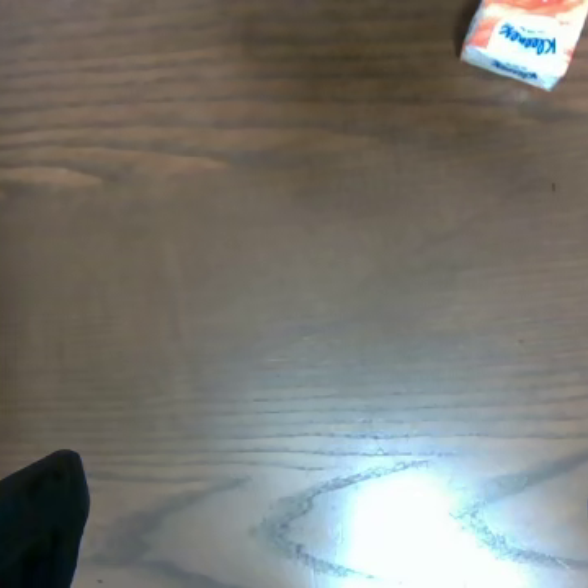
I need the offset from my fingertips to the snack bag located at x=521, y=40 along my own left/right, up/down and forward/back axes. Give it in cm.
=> right 9.4, up 7.1, forward 22.5
